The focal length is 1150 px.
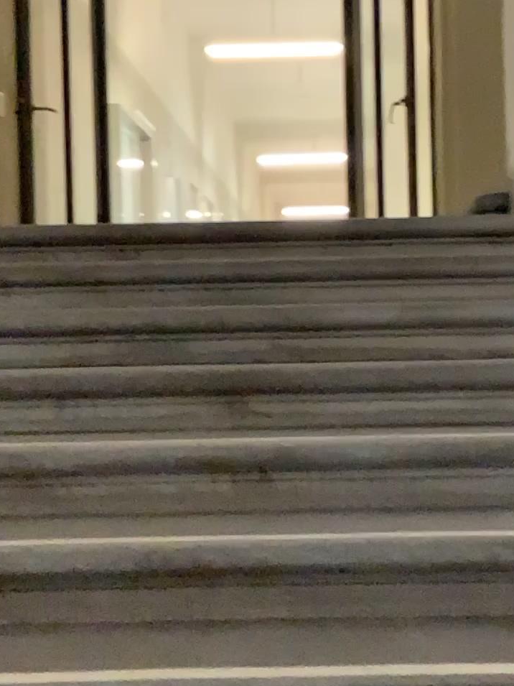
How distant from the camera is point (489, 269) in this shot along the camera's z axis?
326 centimetres

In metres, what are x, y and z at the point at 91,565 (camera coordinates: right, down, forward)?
(-0.29, 0.40, 2.09)

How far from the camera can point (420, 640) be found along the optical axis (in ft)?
5.98

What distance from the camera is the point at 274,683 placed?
1.71 metres

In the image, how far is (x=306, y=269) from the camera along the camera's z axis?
3.31 metres

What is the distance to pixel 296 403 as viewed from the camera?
2582 mm

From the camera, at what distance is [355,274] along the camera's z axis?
3252 millimetres

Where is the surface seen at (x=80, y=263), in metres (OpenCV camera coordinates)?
(-0.51, -0.23, 3.39)

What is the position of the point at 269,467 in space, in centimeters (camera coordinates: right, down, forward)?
(3, 26, 236)

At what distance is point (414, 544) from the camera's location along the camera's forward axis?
6.75 ft

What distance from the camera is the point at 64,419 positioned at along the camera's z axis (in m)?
2.56

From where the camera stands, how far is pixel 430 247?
3.46 m
